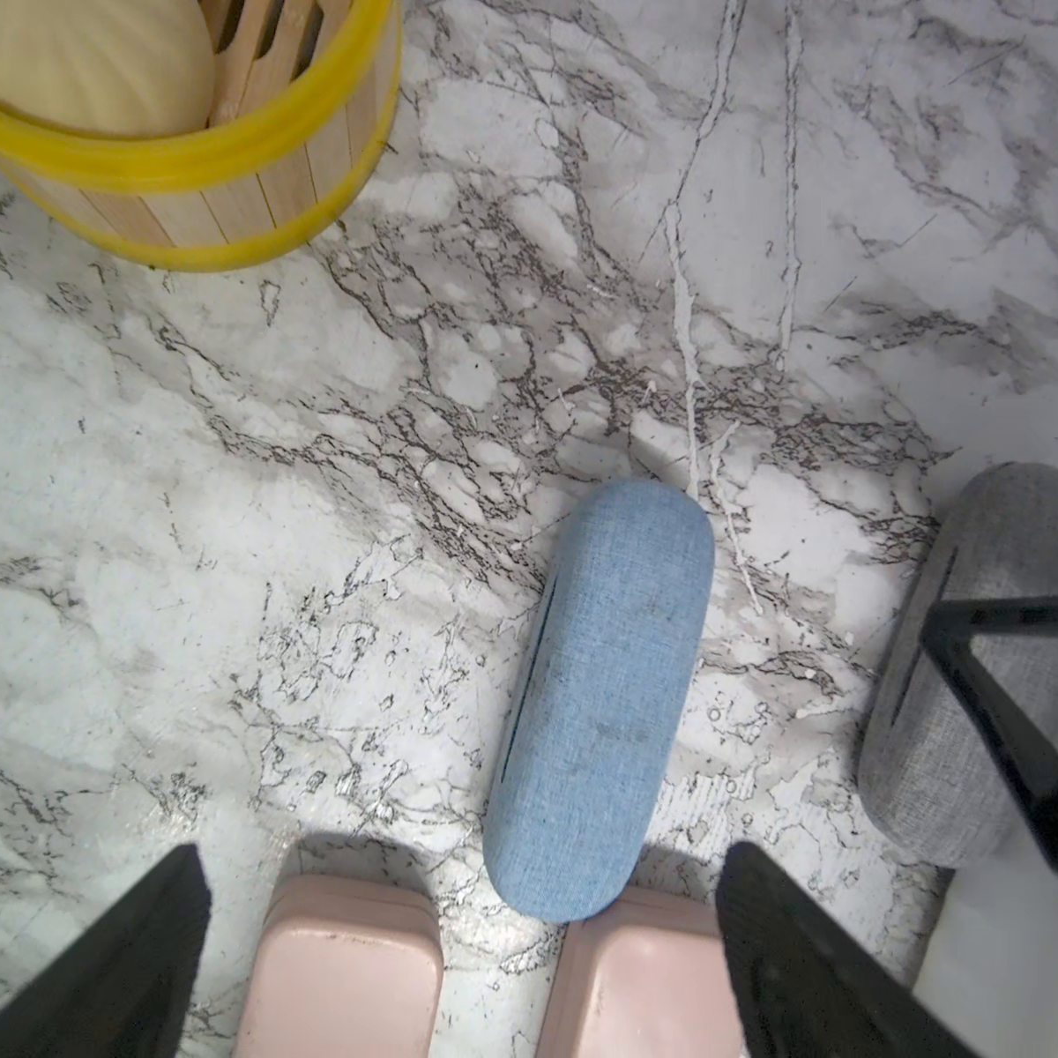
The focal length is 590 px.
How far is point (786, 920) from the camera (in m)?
0.075
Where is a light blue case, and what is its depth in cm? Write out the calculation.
Pixel: (611, 655)
Edges: (521, 678), (678, 723)
Size in pixels = sqrt((678 - 521)^2 + (723 - 678)^2) = 163 px
True size ≈ 6.0 cm
Distance from the camera = focal length * true size / size in pixels = 590 * 6.0 / 163 = 21.7 cm
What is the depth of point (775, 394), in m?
0.253
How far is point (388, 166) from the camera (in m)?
0.233
